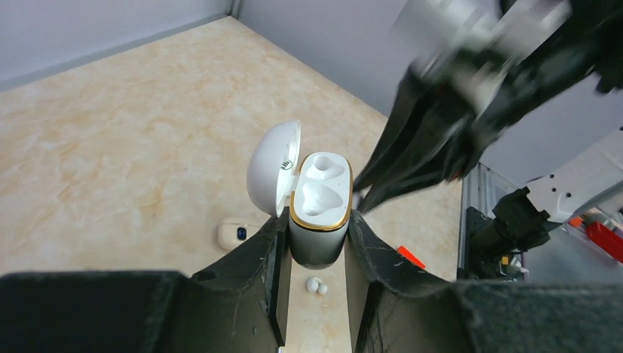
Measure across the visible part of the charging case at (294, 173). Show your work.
True size: about 5.2 cm
Edges: (265, 134), (343, 241)
Size in pixels = sqrt((343 - 265)^2 + (241 - 134)^2) = 132 px
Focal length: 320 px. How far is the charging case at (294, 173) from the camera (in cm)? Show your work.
Distance = focal length * true size / size in pixels = 320 * 5.2 / 132 = 12.6 cm
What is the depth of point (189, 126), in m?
0.51
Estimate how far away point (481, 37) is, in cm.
16.8
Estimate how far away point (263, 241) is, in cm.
10.1
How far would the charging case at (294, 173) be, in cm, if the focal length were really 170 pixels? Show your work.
Distance = focal length * true size / size in pixels = 170 * 5.2 / 132 = 6.7 cm
